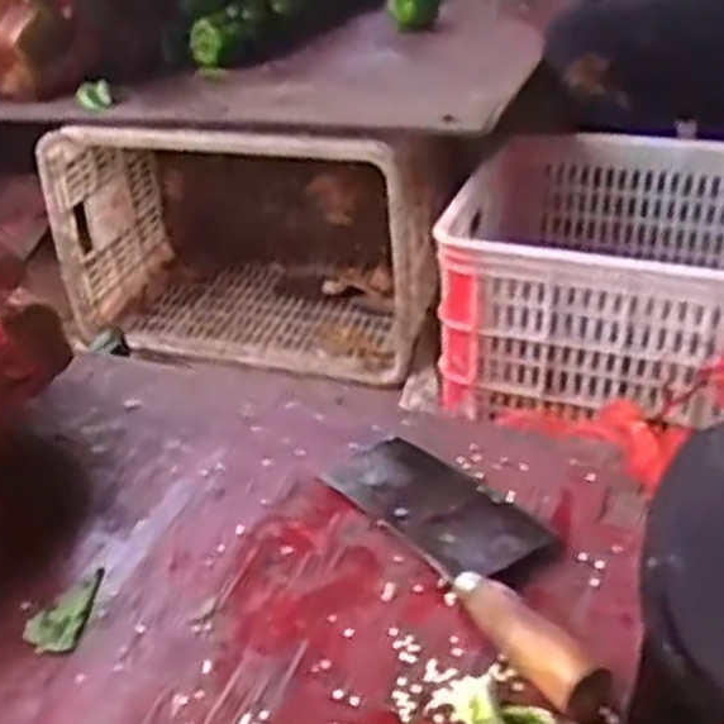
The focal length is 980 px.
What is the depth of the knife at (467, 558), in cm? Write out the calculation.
Opposite edges: (361, 448), (610, 694)
Real size parallel to the image plane ≈ 21.1 cm
Size in the image = √((610 − 361)² + (694 − 448)²) = 350 px
Depth = focal length × real size ÷ size in the image = 980 × 21.1 ÷ 350 = 59.1 cm
